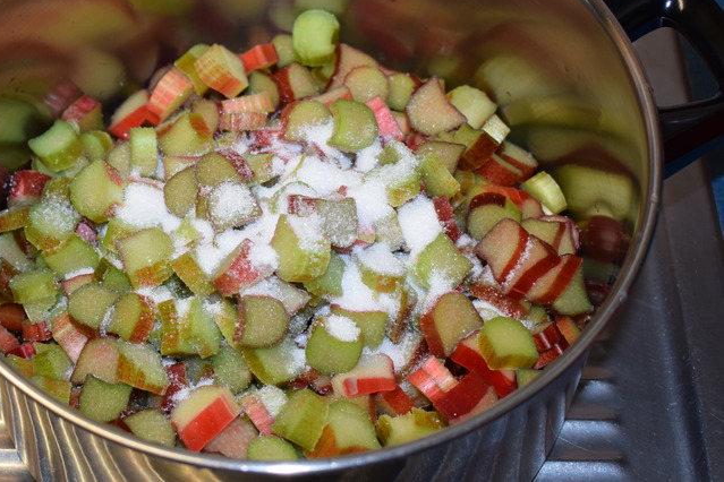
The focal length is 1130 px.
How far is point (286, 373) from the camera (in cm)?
36.2
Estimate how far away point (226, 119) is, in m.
0.42
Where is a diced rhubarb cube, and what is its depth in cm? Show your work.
Location: (204, 415)
Opposite edges: (178, 436), (230, 393)
Span in the image = √((230 - 178)² + (436 - 393)²) = 67 px
Physical span ≈ 2.1 cm
Depth = focal length · physical span / span in the image = 1130 · 2.1 / 67 = 35.4 cm
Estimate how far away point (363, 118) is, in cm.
40.2
